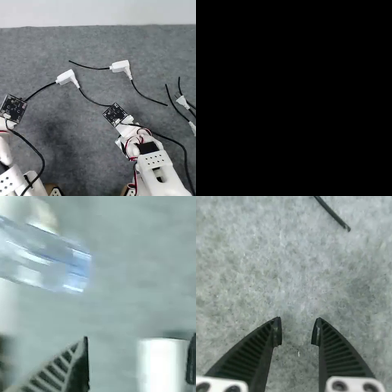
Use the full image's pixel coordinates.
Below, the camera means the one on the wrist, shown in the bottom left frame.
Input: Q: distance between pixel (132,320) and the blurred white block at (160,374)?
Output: 2.6 in.
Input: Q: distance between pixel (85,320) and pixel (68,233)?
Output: 4.6 in.
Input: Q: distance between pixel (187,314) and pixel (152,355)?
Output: 1.7 in.
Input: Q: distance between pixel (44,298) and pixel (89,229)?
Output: 4.5 in.
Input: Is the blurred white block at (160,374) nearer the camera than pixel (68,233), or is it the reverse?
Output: The blurred white block at (160,374).
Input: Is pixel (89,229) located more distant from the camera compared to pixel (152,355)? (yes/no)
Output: Yes.
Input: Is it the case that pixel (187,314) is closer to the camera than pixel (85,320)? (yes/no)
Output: Yes.
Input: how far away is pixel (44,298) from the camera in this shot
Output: 17.5 in.
